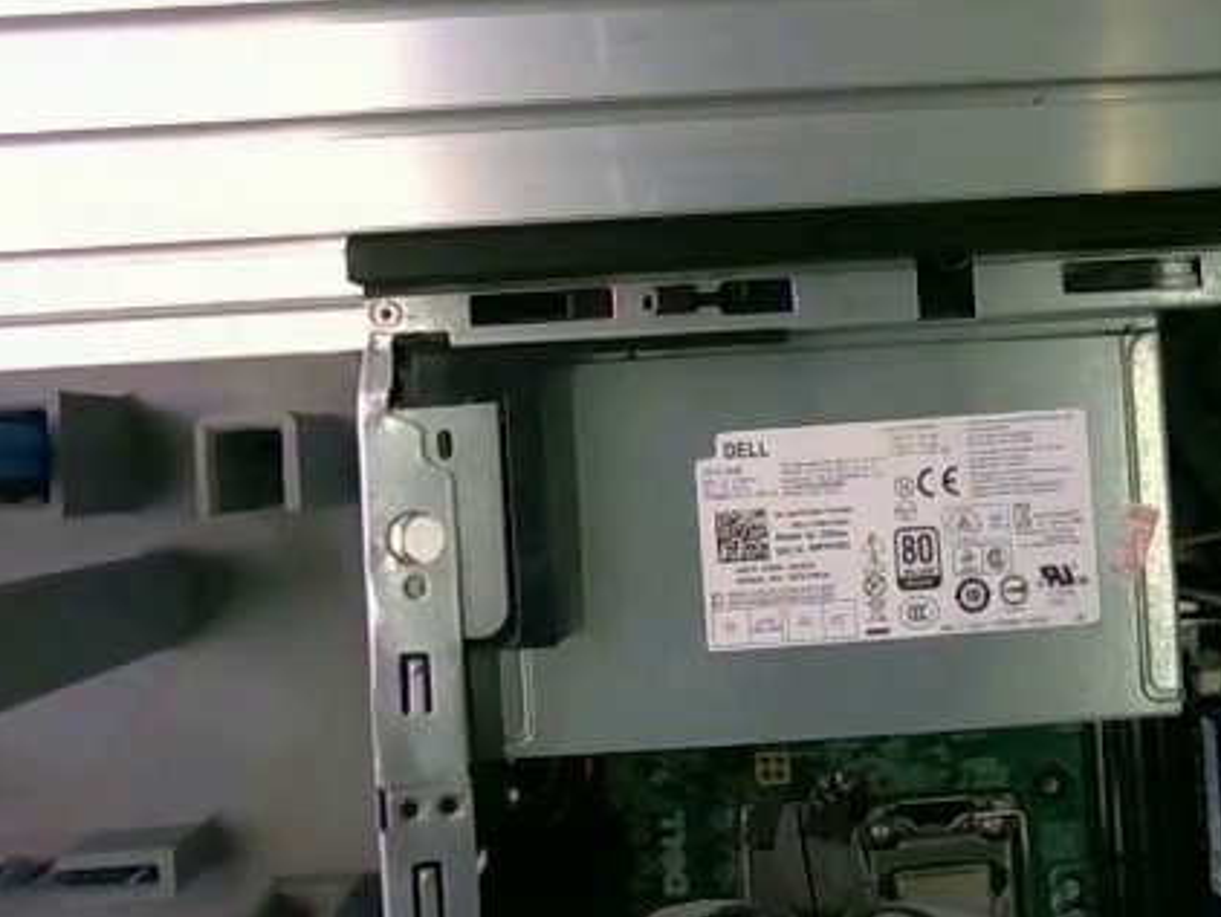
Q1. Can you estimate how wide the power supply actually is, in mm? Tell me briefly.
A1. About 76 mm across.

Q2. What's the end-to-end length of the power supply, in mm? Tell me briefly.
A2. Around 114 mm, longest side.

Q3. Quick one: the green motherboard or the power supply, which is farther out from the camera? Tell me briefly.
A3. My answer is the green motherboard.

